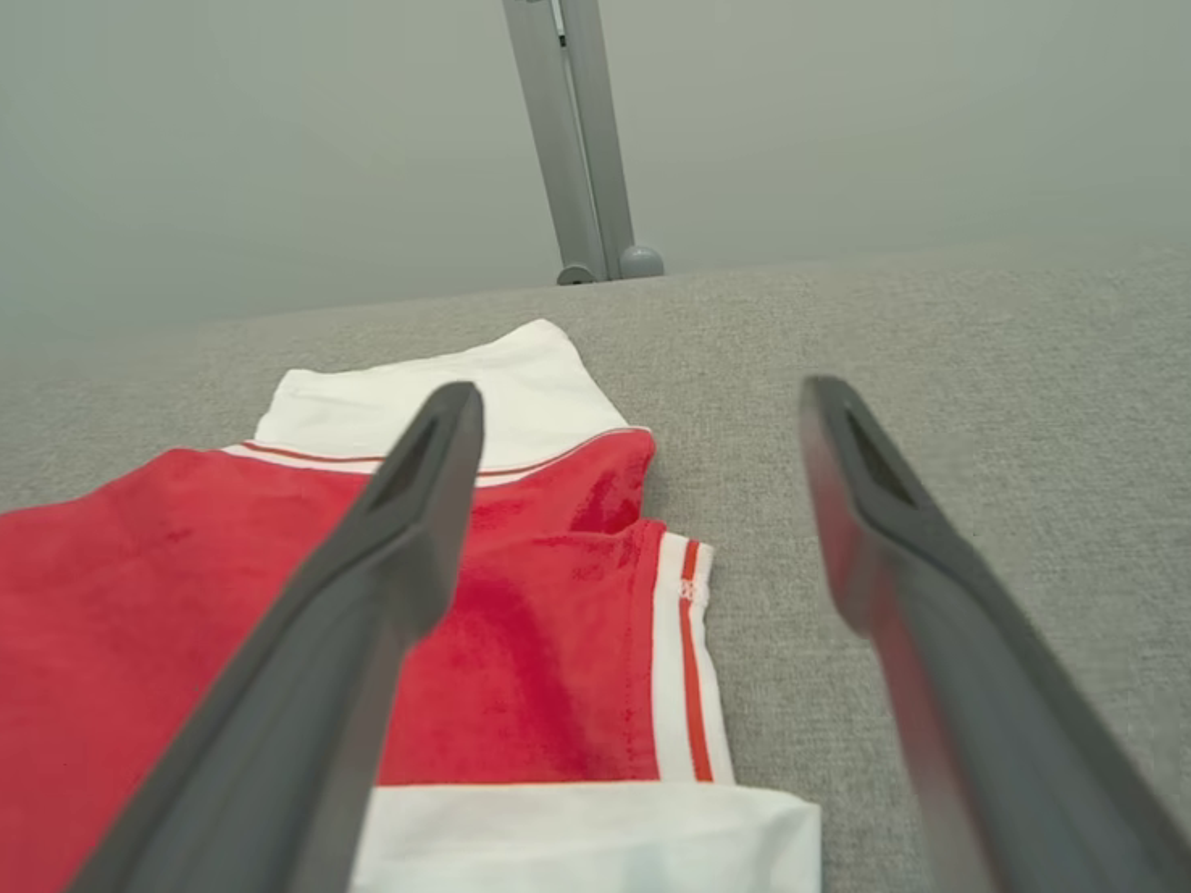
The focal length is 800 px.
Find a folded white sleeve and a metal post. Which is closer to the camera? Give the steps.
Folded white sleeve: pixel (581, 858), depth ≈ 15.5 cm
Metal post: pixel (547, 21), depth ≈ 63.8 cm
Compare the depths: 15.5 < 63.8
Closer to the camera: folded white sleeve
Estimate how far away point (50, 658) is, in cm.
23.9
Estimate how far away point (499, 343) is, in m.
0.369
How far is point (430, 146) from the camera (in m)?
0.696
